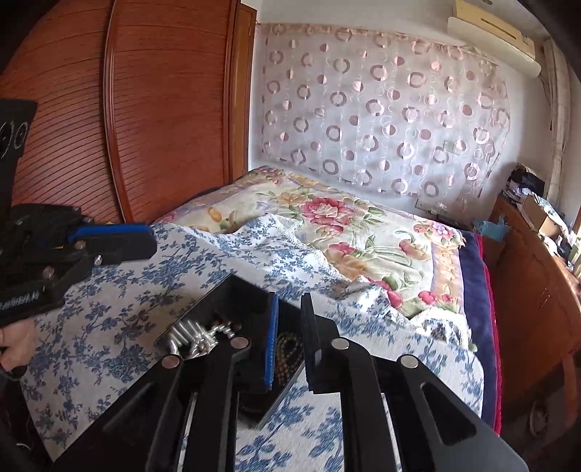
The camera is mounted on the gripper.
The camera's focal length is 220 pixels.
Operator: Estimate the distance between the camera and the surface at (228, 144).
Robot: 122.6 centimeters
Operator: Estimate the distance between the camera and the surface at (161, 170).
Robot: 88.1 centimeters
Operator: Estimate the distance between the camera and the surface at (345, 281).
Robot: 70.3 centimeters
